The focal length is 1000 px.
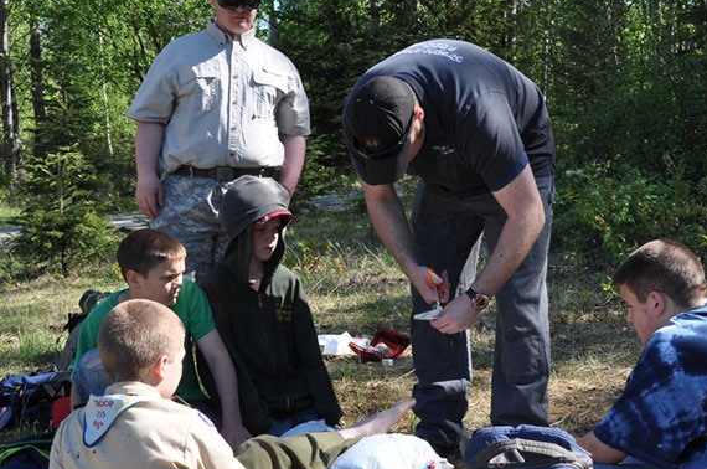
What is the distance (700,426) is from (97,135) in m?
13.2

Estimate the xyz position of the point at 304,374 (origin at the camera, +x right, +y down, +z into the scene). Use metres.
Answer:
(-0.23, 0.67, 4.80)

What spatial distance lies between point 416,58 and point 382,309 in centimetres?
435

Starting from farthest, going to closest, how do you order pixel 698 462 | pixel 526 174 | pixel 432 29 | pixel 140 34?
pixel 140 34, pixel 432 29, pixel 526 174, pixel 698 462

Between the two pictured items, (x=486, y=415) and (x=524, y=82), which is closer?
(x=524, y=82)

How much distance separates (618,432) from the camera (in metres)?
3.16

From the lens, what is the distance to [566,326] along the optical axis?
7.26 metres

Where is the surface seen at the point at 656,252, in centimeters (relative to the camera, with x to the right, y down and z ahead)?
(102, 6, 328)

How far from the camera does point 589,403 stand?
5.40m

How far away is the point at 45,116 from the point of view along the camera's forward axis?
44.3ft

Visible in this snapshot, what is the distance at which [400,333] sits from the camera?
283 inches

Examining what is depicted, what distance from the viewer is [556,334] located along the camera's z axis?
707 cm

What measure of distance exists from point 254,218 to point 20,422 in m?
2.01

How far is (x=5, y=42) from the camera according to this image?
27157 mm

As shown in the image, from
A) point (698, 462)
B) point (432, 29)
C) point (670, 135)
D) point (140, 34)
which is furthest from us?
point (140, 34)

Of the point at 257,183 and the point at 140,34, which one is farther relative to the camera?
the point at 140,34

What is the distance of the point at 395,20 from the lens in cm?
1712

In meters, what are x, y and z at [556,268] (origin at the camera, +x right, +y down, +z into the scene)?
(1.96, 0.33, 9.50)

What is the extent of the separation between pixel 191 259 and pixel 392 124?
1983mm

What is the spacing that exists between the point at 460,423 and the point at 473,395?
107cm

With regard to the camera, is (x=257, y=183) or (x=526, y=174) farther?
(x=257, y=183)

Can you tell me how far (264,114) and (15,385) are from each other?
2106mm

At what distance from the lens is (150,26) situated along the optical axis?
28192 mm
